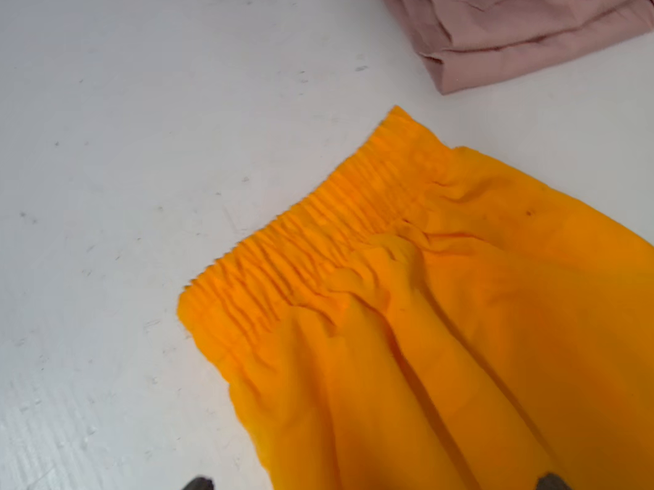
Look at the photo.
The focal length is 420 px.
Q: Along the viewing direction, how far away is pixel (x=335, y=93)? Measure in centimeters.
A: 30.0cm.
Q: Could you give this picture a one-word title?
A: Laundry
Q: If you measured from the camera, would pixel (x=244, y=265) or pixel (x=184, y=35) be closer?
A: Pixel (x=244, y=265).
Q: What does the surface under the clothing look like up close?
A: White with small dark scuffs
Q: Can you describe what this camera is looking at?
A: A bright orange garment with a gathered, elastic-looking waistband lies on a scuffed white surface. Part of a folded dusty pink cloth shows at the top right, and two small dark tips poke in along the bottom edge.
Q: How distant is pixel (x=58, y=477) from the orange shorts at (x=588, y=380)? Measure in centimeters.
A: 26.5cm.
